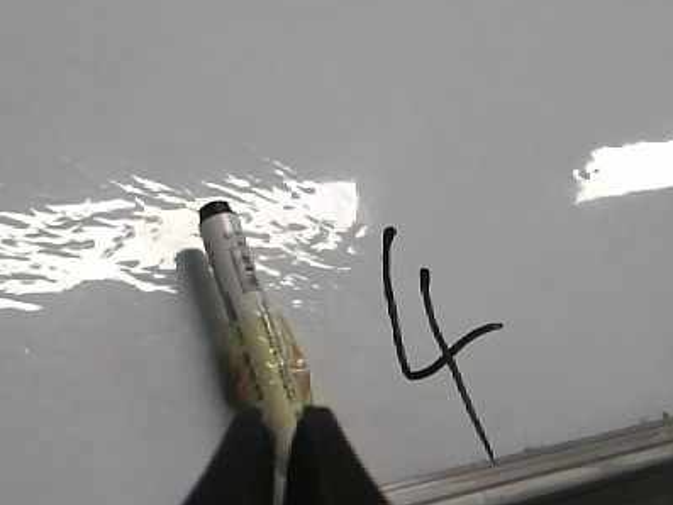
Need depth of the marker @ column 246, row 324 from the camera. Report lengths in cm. 30.5 centimetres
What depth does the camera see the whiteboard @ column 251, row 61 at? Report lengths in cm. 38.4 centimetres
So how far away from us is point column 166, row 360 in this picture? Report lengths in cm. 30.9 centimetres
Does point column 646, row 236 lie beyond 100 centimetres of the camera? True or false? false
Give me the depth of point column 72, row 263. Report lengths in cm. 30.9 centimetres
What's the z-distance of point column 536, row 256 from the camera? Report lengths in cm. 40.2 centimetres
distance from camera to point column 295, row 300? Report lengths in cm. 34.0 centimetres
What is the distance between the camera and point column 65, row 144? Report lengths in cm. 32.8 centimetres
